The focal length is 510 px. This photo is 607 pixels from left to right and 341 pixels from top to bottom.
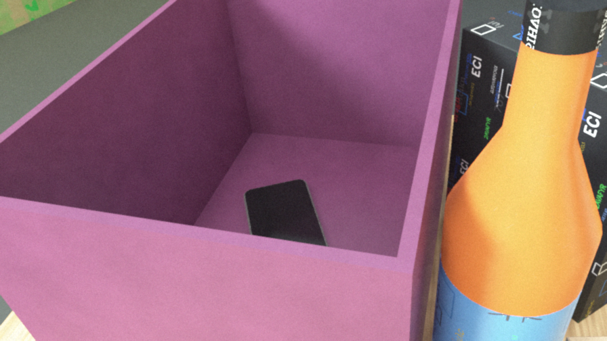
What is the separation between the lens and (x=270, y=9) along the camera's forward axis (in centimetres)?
55.8

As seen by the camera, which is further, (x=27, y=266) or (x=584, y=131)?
(x=584, y=131)

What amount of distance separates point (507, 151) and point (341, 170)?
371 millimetres

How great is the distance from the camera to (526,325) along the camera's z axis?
26.4 cm

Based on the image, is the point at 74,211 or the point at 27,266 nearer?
the point at 74,211

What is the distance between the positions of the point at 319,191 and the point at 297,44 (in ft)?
0.55

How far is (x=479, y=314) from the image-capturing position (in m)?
0.27

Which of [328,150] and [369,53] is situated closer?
[369,53]

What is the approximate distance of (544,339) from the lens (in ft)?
0.90

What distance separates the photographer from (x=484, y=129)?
42.7cm

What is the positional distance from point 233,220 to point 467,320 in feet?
1.04

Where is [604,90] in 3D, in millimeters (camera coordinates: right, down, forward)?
(187, -50, 316)

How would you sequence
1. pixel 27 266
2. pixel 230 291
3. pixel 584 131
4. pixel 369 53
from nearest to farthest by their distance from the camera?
pixel 230 291 → pixel 27 266 → pixel 584 131 → pixel 369 53

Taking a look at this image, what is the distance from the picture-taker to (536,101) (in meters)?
0.21

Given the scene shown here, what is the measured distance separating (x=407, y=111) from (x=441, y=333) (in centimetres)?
32.3

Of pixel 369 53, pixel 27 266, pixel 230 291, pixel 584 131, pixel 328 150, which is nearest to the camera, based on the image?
pixel 230 291

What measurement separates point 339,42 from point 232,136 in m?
0.17

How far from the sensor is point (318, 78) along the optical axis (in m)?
0.60

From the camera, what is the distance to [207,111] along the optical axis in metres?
0.55

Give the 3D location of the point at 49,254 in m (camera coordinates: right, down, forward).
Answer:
(-0.138, 0.045, 0.277)

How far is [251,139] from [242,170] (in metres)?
0.07

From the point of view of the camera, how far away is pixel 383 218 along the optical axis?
1.739 feet

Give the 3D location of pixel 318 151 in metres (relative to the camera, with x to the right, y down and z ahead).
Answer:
(0.019, -0.023, 0.632)
